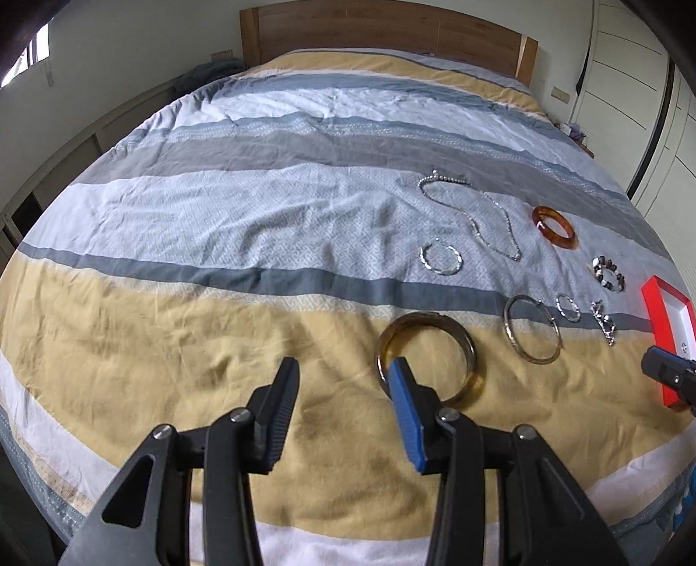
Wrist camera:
Is point (180, 376) nearer to the point the photo was taken from than point (340, 185)? (yes/no)
yes
Is point (430, 505) nearer to the point the photo was taken from than point (553, 284)? (yes/no)
yes
Is point (304, 232) nearer to the point the photo was taken from than point (346, 93)? (yes/no)
yes
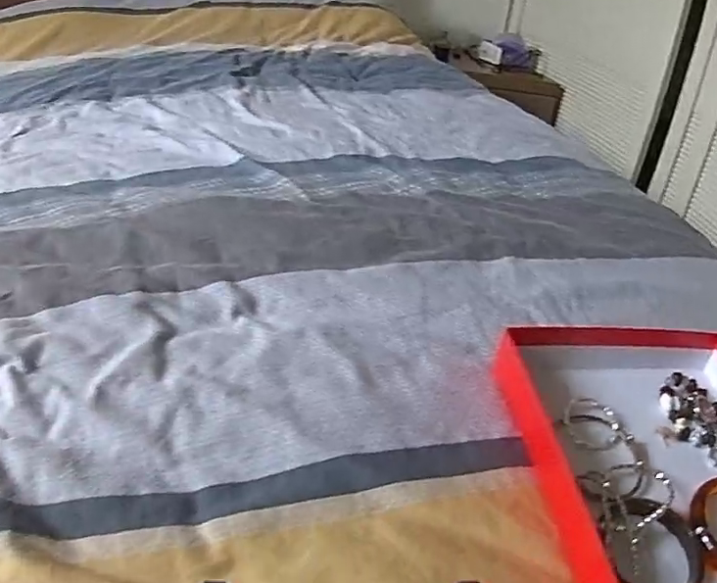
Is point (373, 224) nearer to the point the photo was taken from than point (142, 561)? (yes/no)
no
Is point (501, 37) nearer to the point the photo was taken from than point (376, 425)? (yes/no)
no
Is point (526, 118) nearer to the point the photo was taken from than point (432, 184)? (yes/no)
no
